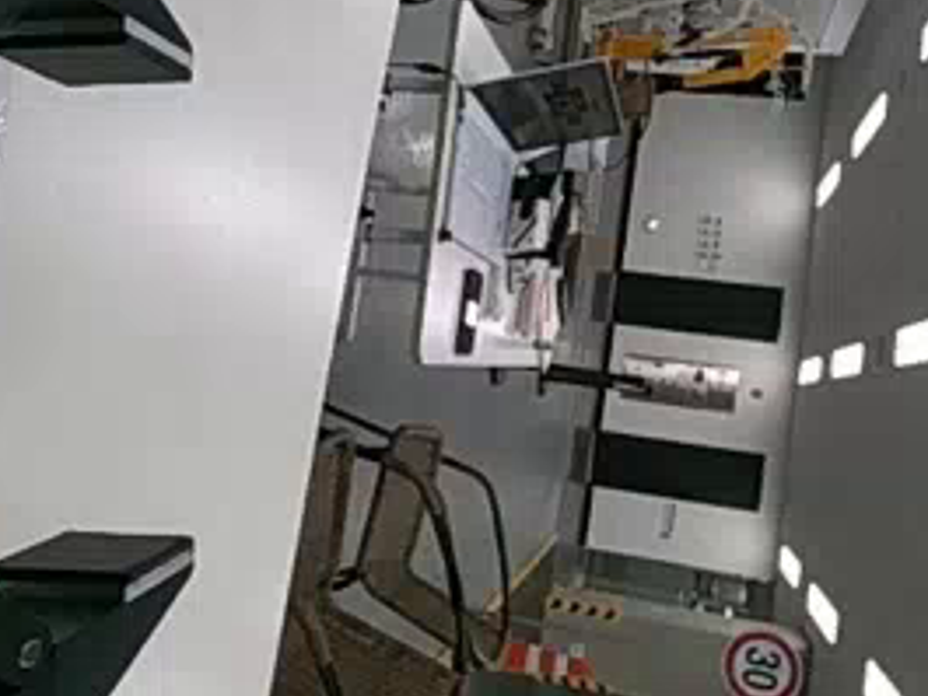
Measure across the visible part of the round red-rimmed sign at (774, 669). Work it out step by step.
Actual size ≈ 44.0 cm
Opposite edges: (726, 669), (803, 669)
Size in pixels = 803 - 726 = 77 px
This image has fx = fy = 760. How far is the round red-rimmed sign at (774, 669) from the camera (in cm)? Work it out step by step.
Depth = focal length × actual size / size in pixels = 760 × 44.0 / 77 = 434.3 cm
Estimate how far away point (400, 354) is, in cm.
330.4
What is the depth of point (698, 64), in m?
6.48
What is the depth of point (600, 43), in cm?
644.3
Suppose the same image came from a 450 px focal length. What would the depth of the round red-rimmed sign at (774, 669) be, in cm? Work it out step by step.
Depth = focal length × actual size / size in pixels = 450 × 44.0 / 77 = 257.1 cm
